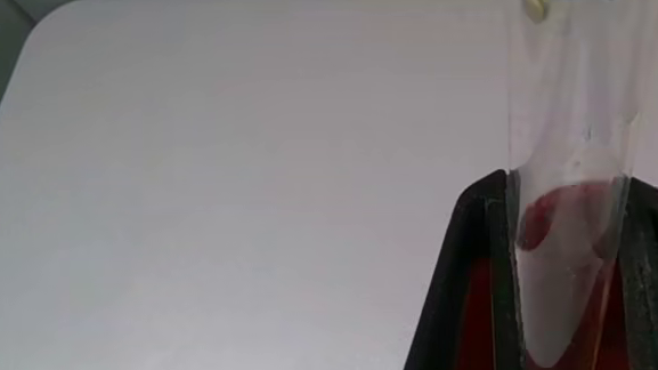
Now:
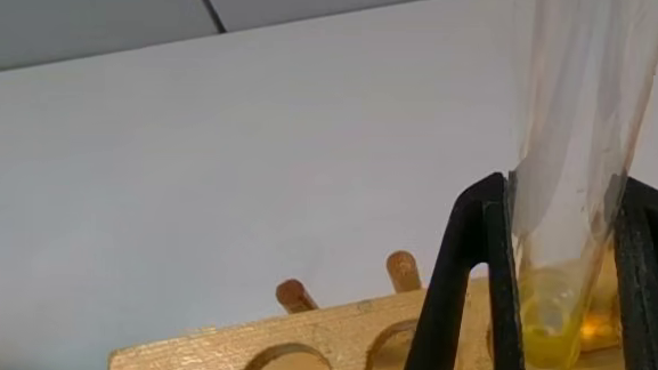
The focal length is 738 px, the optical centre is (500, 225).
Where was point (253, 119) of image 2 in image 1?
out of view
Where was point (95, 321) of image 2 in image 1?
out of view
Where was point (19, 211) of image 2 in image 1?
out of view
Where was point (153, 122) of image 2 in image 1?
out of view
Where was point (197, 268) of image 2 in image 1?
out of view
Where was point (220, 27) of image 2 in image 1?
out of view
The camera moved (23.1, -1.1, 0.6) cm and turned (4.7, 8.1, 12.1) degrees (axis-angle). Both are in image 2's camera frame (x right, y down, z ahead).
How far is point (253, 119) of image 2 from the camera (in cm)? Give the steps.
Same point in image 1: out of view, so can't triangulate
Depth by eye ≈ 32.3 cm
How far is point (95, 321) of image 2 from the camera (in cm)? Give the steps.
Same point in image 1: out of view, so can't triangulate
Depth by eye ≈ 28.0 cm
